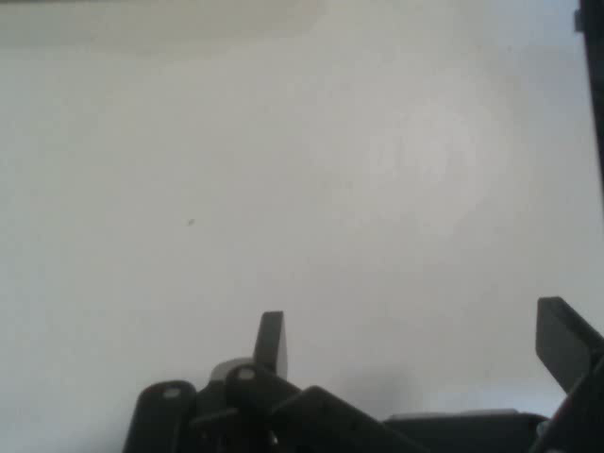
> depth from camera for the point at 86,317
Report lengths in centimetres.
27.8 centimetres.
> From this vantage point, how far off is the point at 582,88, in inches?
12.5 inches.
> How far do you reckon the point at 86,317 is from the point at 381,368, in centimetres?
14.7 centimetres.
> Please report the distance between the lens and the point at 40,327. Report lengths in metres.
0.276 metres.
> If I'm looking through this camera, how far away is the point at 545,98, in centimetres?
31.4 centimetres.
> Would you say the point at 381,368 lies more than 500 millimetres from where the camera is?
No.
